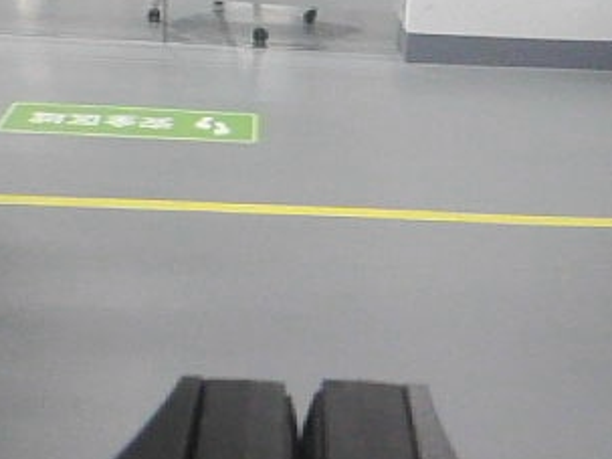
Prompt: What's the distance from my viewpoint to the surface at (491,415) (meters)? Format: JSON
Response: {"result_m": 1.762}

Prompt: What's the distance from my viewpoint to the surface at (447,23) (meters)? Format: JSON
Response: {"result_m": 3.891}

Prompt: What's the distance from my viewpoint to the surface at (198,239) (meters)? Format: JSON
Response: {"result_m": 2.355}

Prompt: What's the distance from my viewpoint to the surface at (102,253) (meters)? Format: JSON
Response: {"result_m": 2.253}

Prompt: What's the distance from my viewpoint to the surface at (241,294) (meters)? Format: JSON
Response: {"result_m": 2.117}

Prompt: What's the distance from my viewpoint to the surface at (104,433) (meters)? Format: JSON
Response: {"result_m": 1.642}

